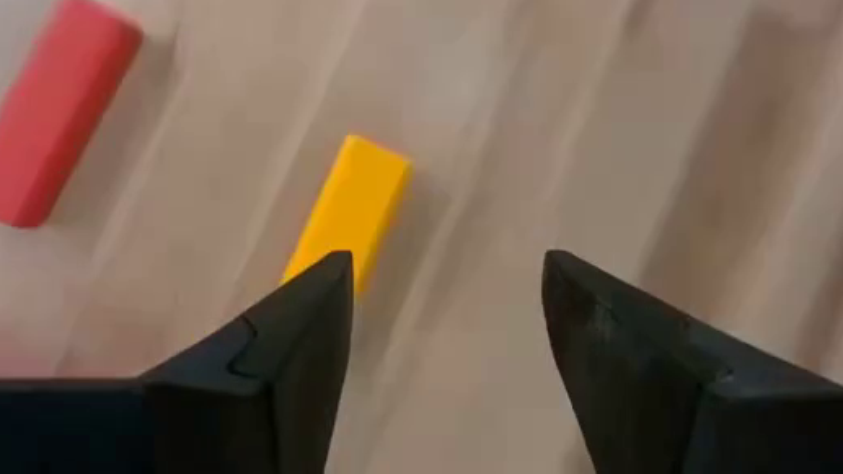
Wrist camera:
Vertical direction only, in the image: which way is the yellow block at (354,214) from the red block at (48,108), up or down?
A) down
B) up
A
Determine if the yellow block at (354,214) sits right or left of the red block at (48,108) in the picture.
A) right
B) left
A
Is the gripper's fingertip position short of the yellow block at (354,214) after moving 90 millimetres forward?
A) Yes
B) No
B
